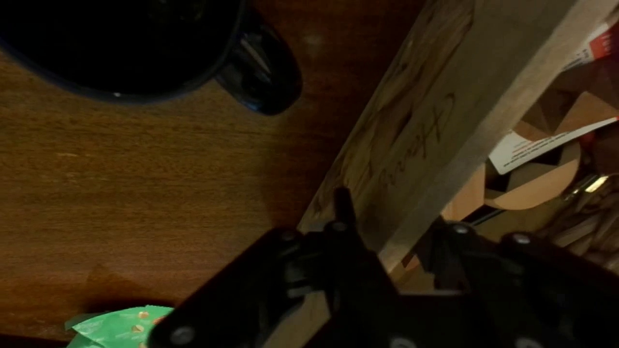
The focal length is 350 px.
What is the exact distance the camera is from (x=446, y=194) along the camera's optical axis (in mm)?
122

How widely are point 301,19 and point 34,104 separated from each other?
16.6 cm

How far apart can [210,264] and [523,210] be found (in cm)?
25.8

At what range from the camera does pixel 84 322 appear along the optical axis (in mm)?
312

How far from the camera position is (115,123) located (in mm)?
225

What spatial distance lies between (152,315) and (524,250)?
1.096 ft

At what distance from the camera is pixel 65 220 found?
0.268 meters

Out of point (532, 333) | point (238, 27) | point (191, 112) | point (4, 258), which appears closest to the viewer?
point (532, 333)

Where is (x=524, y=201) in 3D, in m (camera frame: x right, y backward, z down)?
(0.142, -0.238, 0.018)

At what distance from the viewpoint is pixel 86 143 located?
0.759 ft

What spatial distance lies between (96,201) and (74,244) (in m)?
0.053

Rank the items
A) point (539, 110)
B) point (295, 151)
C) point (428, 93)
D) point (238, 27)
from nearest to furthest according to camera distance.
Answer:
point (238, 27) < point (428, 93) < point (539, 110) < point (295, 151)

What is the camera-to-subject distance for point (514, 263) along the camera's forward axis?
11.5 cm

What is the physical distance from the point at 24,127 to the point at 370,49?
21.8cm

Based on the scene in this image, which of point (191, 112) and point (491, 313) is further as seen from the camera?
point (191, 112)

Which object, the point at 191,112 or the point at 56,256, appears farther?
the point at 56,256

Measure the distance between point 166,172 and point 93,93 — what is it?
0.142m

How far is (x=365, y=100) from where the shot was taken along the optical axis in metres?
0.233

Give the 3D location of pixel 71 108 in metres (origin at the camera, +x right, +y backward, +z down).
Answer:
(-0.147, -0.216, -0.041)

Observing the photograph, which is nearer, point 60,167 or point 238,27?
point 238,27

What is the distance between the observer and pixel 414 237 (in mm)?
134

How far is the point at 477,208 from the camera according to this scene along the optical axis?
24.6 centimetres

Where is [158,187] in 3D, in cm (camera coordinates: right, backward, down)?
(-11.2, -25.9, 0.8)
